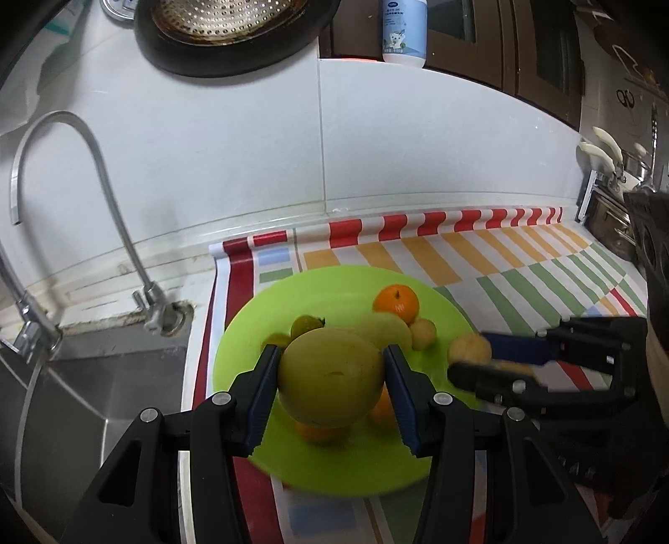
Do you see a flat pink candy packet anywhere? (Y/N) N
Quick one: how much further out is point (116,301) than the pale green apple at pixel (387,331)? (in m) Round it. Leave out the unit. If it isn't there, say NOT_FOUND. 0.10
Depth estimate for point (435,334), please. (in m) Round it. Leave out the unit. 0.21
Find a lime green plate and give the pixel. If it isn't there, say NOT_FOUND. (335,465)
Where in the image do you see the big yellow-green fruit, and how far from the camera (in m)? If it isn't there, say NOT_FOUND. (330,377), 0.10 meters
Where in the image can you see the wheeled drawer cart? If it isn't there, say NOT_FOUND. NOT_FOUND
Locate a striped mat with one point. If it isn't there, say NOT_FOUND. (523,268)
